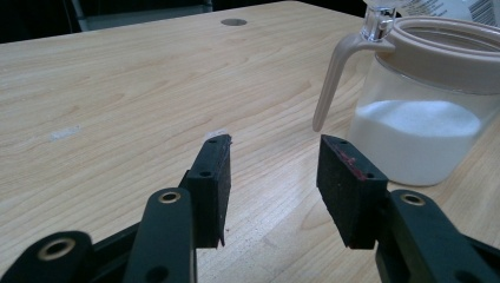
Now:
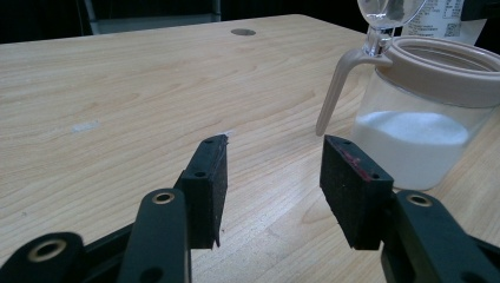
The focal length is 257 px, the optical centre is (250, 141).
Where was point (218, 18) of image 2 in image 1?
[210, 8]
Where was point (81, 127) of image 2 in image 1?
[61, 134]
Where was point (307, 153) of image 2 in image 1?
[304, 151]
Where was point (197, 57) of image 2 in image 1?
[185, 51]
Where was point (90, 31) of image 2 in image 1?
[78, 28]
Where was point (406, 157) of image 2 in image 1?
[412, 151]
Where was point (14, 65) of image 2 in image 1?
out of view
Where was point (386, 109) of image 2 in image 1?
[389, 99]
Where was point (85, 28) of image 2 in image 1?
[74, 26]
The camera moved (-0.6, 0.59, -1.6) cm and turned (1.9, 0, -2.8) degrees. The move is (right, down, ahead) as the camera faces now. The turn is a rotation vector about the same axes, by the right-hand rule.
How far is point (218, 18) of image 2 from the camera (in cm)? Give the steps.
Match in image 1: (210, 8)
Lens distortion: small
Corrected for the turn = (210, 8) rotated by (-1.9, 0, 2.8) degrees = (217, 17)
Shift in x = 217 − 218 = -1 px, too small to triangulate
Depth by eye ≈ 167.4 cm
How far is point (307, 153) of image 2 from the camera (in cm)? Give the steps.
Match in image 1: (304, 151)
Lens distortion: small
Corrected for the turn = (304, 151) rotated by (-1.9, 0, 2.8) degrees = (303, 162)
Shift in y = 162 − 153 = 9 px, too small to triangulate
Depth by eye ≈ 22.2 cm
